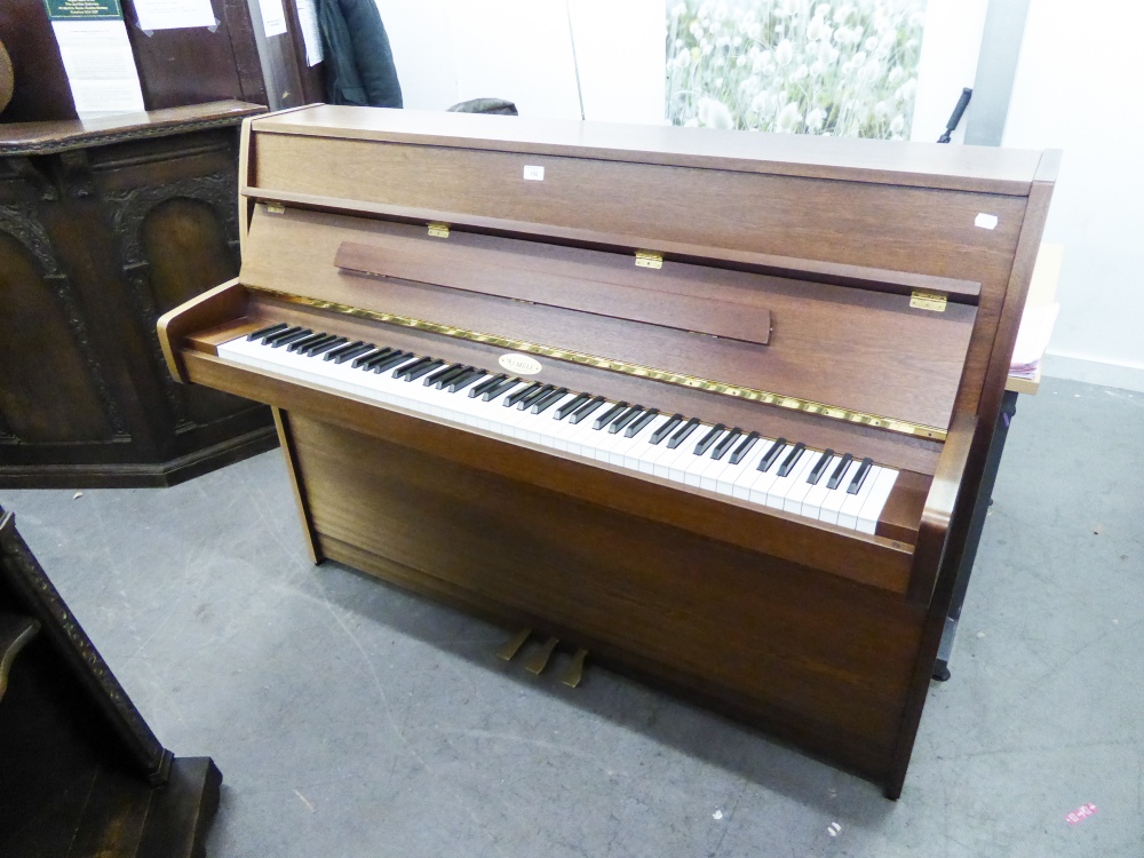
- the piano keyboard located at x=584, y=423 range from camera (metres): 1.51
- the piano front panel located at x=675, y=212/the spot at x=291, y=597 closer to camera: piano front panel located at x=675, y=212
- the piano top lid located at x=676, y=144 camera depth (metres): 1.64
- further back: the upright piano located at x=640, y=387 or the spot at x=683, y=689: spot at x=683, y=689
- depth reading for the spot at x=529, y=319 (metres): 1.65
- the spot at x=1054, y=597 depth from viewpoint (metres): 2.06
